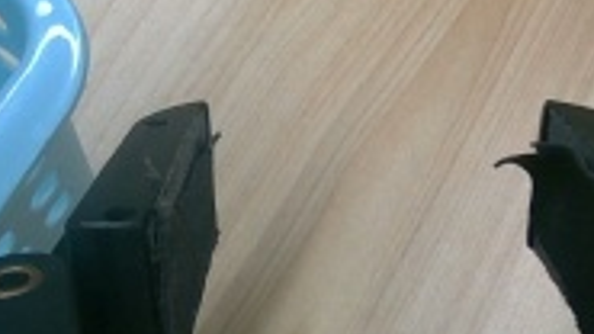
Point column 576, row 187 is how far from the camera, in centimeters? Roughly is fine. 9 centimeters.
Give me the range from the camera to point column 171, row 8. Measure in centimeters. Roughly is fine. 20 centimeters.
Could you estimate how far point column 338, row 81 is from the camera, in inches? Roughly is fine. 8 inches.
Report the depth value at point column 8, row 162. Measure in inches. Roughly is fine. 4 inches.
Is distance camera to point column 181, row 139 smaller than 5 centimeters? No.
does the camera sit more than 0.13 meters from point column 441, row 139 Yes.
